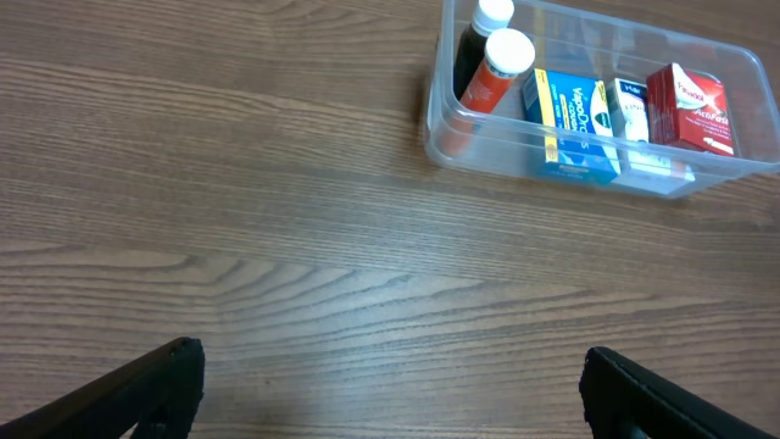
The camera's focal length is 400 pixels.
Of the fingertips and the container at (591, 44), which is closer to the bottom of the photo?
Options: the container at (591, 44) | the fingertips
the fingertips
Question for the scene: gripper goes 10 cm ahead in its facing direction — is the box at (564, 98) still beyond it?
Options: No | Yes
Yes
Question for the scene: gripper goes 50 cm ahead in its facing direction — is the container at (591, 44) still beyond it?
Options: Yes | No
No
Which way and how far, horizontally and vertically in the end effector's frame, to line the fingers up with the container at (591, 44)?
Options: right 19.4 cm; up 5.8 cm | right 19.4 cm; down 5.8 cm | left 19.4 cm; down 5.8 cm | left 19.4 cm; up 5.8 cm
right 19.4 cm; up 5.8 cm
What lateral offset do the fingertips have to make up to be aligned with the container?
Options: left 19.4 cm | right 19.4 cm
right 19.4 cm
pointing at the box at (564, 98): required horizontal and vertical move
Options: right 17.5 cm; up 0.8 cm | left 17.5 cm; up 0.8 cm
right 17.5 cm; up 0.8 cm
